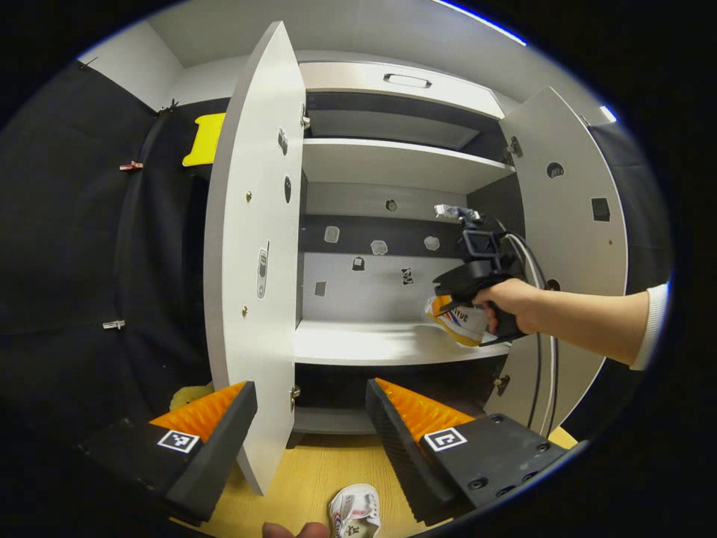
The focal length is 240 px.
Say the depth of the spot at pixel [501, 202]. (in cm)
Roughly 51.5 cm.

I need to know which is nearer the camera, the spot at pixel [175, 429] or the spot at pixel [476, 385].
The spot at pixel [175, 429].

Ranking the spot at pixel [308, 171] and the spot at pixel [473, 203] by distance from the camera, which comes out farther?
The spot at pixel [473, 203].

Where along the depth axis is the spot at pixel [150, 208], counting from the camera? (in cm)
Roughly 65.0 cm.

